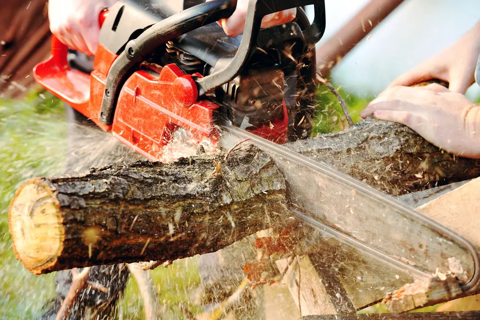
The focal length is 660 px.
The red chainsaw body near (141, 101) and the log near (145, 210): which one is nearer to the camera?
Should be the log.
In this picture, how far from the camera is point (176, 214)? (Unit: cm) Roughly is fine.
It's about 72 cm away.
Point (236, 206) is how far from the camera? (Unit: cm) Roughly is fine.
It's about 77 cm away.
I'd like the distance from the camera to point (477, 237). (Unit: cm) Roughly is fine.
74 cm.
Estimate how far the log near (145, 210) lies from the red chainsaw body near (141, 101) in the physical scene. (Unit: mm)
Best guess: 309 mm.
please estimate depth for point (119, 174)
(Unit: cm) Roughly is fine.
Its depth is about 71 cm.
